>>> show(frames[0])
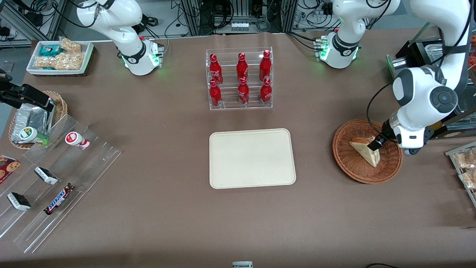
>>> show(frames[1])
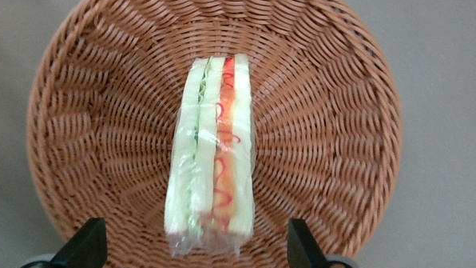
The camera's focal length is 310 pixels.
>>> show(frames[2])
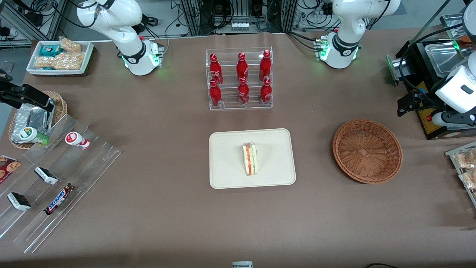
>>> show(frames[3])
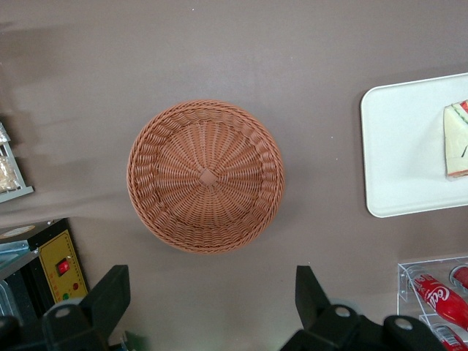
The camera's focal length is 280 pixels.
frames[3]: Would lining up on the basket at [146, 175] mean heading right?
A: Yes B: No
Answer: B
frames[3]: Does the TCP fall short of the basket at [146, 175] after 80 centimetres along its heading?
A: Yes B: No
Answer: B
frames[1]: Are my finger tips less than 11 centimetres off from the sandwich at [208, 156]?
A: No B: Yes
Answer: B
